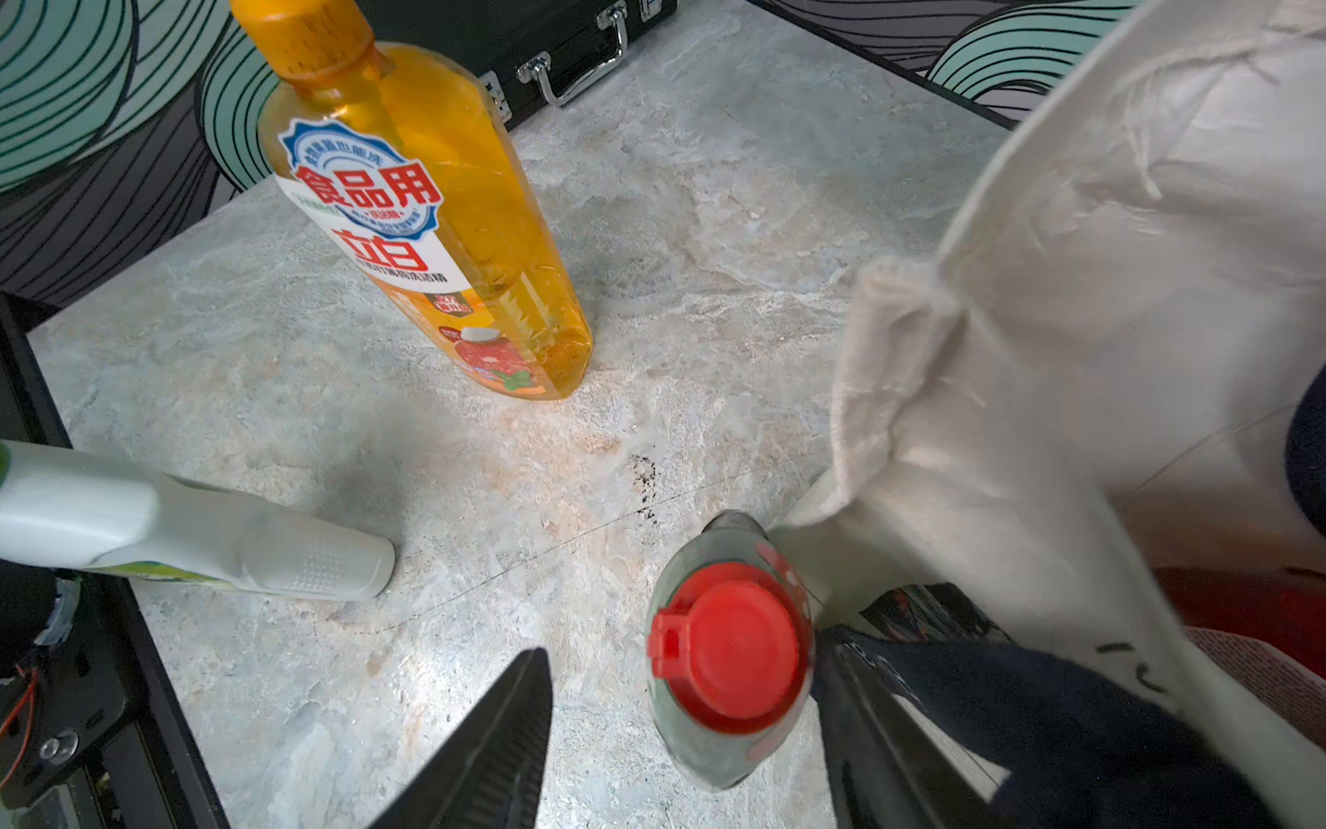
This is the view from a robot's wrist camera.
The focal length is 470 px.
[request] If the picture were rotated 90 degrees to the right, would the orange pump bottle at <389, 150> sit above or below the red cap at <725, 637>?
[reply] Above
[request] To put a marker next to the red cap at <725, 637> on the side nearest the orange pump bottle at <389, 150>, should it go on the right or left of the red cap at <725, 637> in the photo?
[reply] Left
